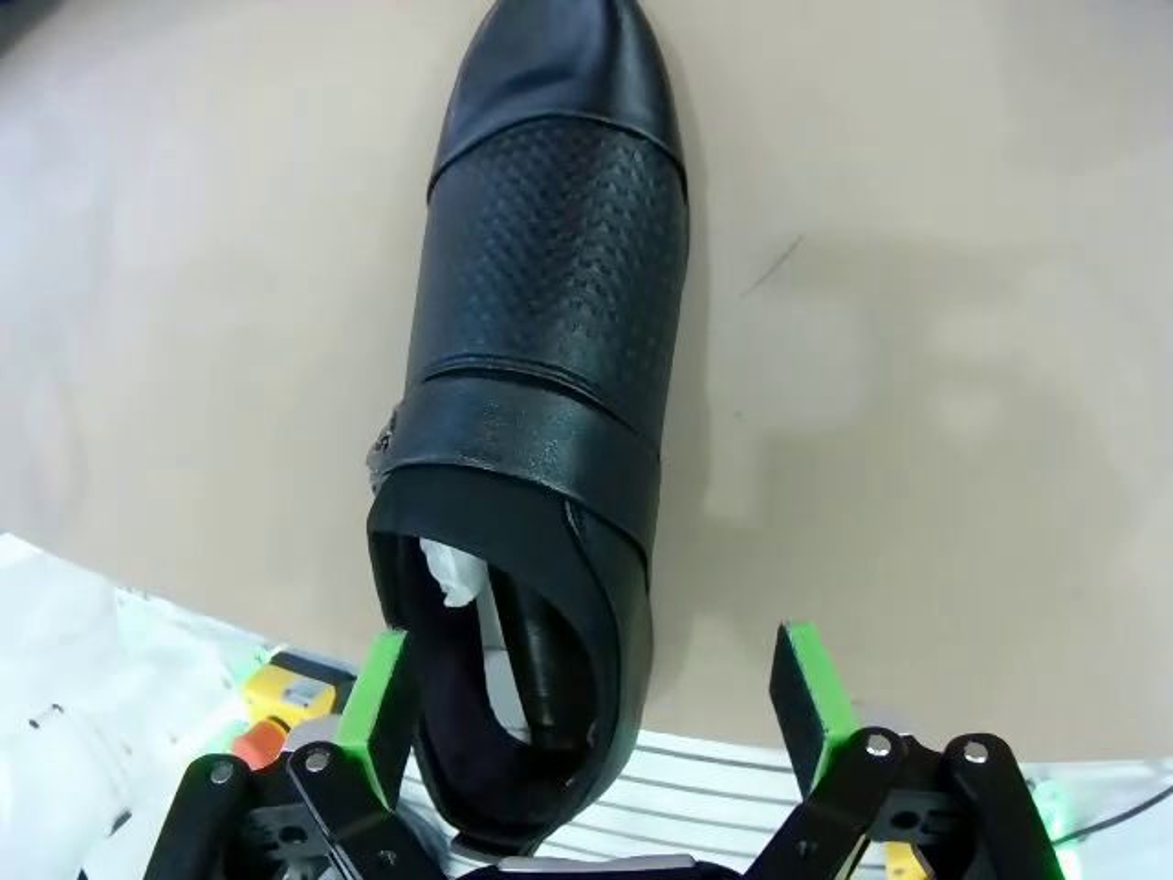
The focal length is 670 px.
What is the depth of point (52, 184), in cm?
29.0
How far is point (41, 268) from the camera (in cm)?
30.8
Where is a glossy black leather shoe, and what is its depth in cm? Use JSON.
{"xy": [519, 459], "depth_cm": 14.5}
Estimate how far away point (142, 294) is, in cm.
28.1
